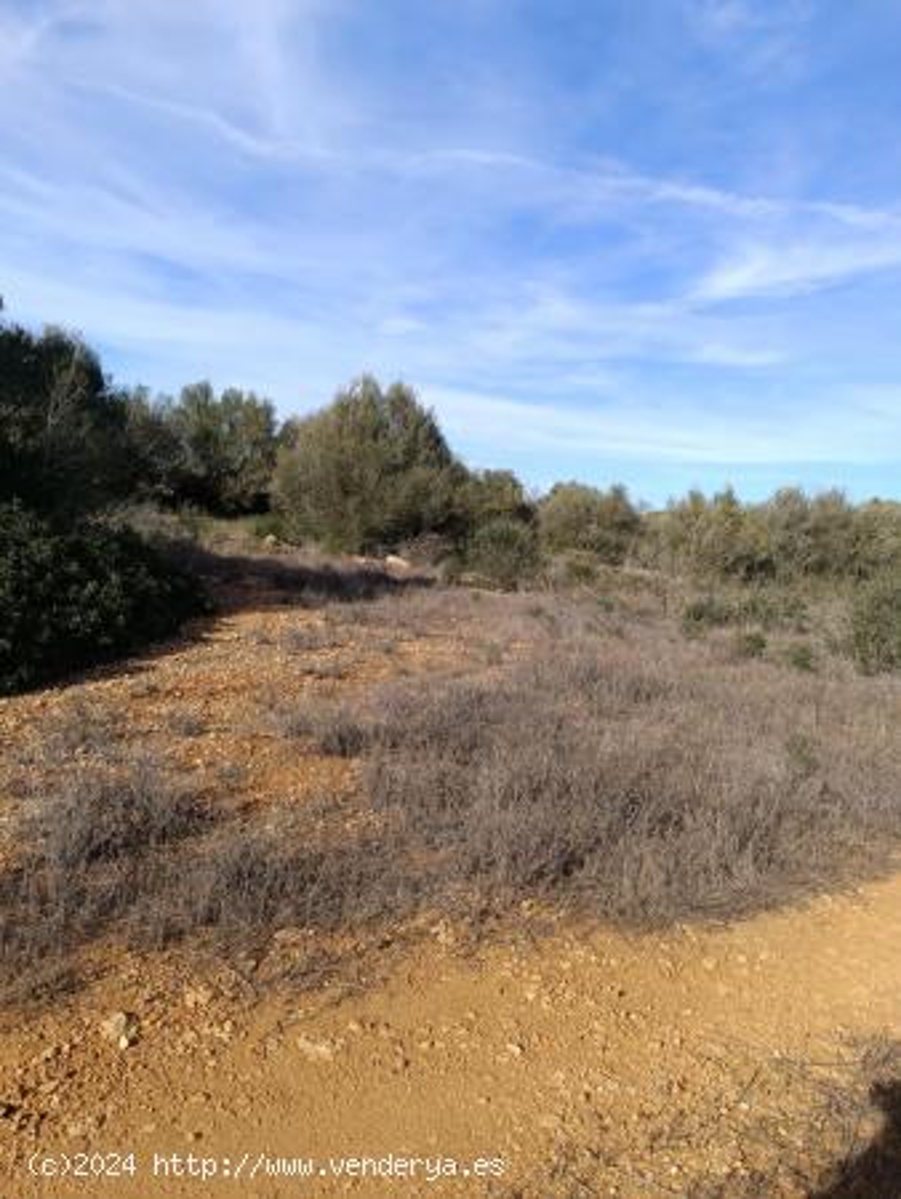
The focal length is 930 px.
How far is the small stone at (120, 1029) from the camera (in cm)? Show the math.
Edges: (100, 1032), (139, 1032)
True span: about 14.4 cm
Span in pixels = 139 - 100 = 39 px
Distance = focal length * true span / span in pixels = 930 * 14.4 / 39 = 343.4 cm
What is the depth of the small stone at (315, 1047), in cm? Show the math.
Edges: (296, 1045), (334, 1052)
True span: about 14.2 cm
Span in pixels = sqrt((334 - 296)^2 + (1052 - 1045)^2) = 39 px
Distance = focal length * true span / span in pixels = 930 * 14.2 / 39 = 338.6 cm
